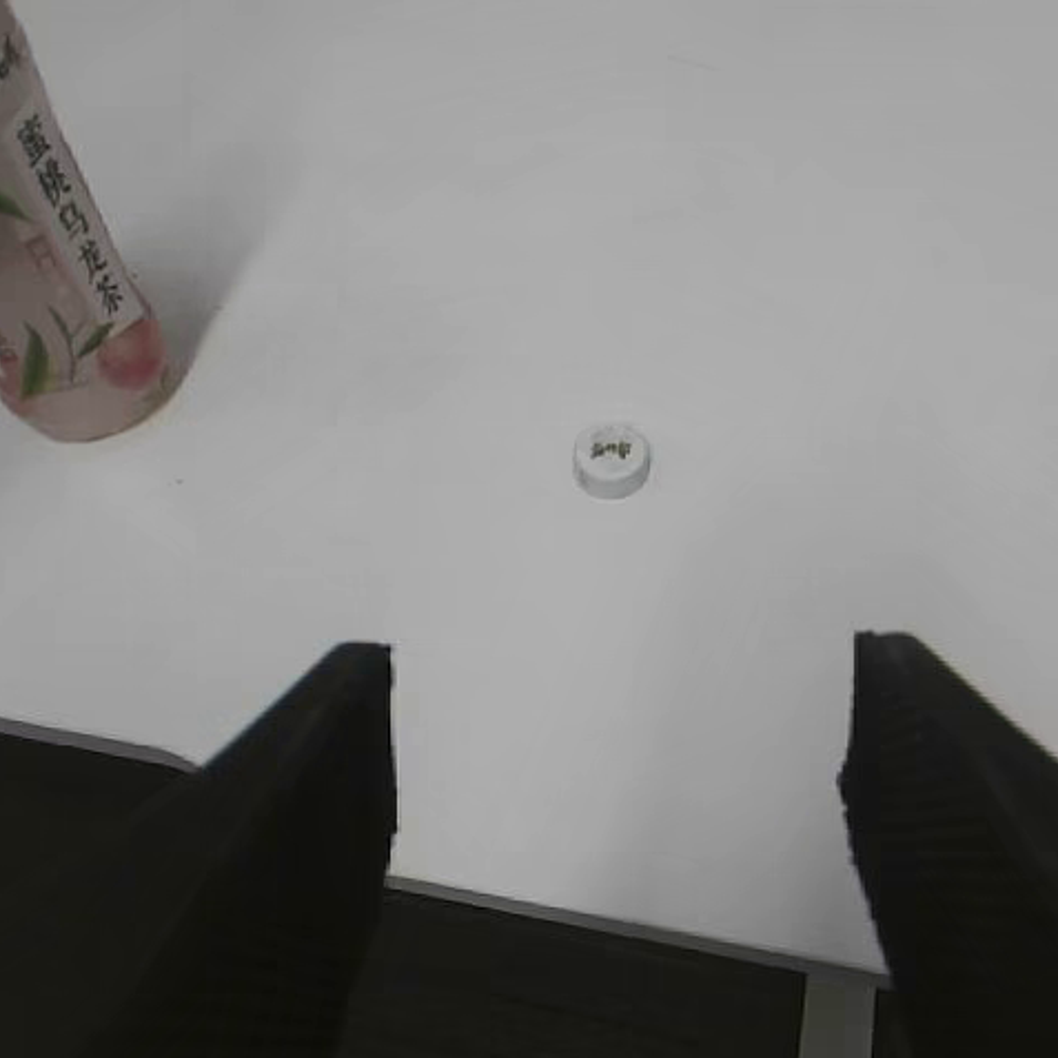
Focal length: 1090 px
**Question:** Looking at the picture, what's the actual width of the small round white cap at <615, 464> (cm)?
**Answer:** roughly 3.0 centimetres

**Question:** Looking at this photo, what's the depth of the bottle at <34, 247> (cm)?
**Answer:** 36.7 centimetres.

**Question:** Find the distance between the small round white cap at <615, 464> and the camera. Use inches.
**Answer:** The camera is 16.5 inches from the small round white cap at <615, 464>.

